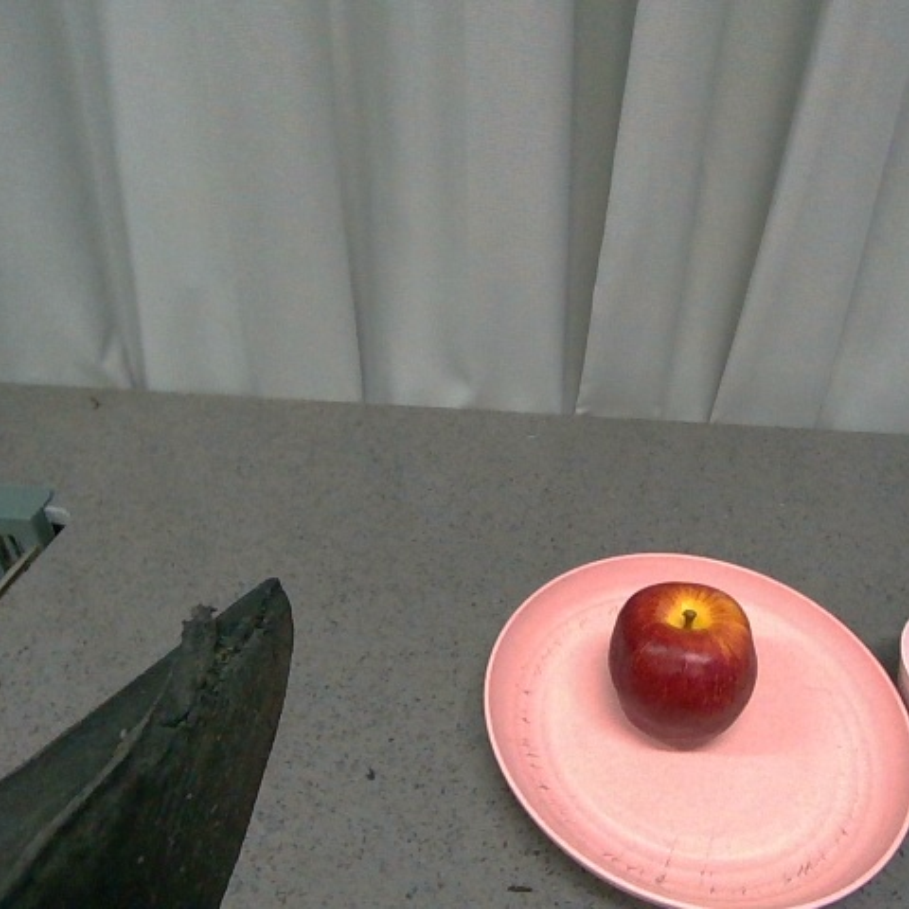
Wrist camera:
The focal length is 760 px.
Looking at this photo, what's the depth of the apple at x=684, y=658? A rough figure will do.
Approximately 37 cm.
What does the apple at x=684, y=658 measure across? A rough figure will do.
Approximately 7 cm.
